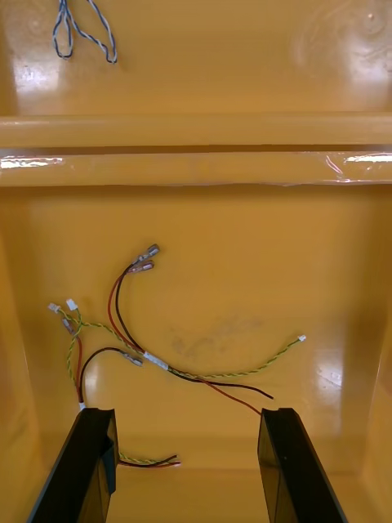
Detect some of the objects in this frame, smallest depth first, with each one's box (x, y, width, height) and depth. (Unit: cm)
yellow plastic bin: [0, 0, 392, 523]; 15.7 cm
blue white twisted cable: [52, 0, 66, 64]; 19.5 cm

